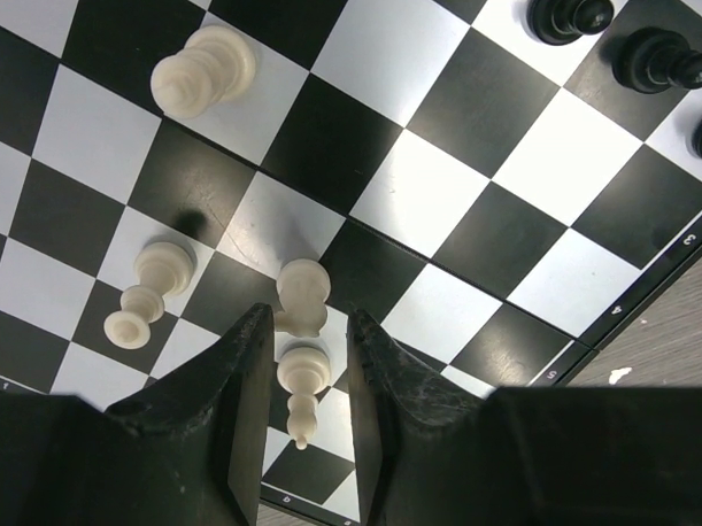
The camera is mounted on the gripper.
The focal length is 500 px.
The approach-axis offset between the TCP and the board at (x=436, y=155) is 0.035 m.
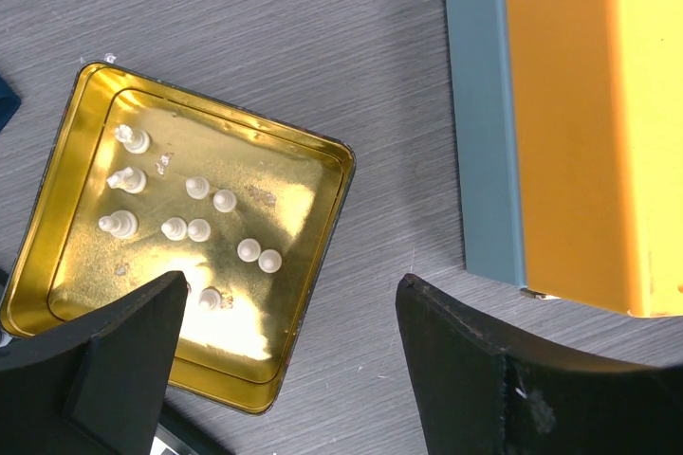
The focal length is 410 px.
The approach-axis offset between the TCP and the gold tray at (x=285, y=168) is 0.136 m.
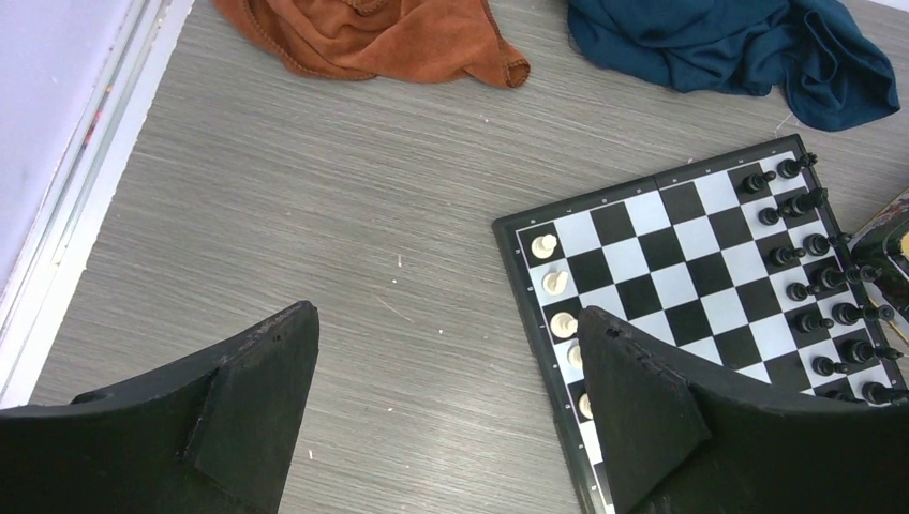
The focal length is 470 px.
The approach-axis offset between the TCP and the small square chessboard at (x=660, y=248) is 0.169 m.
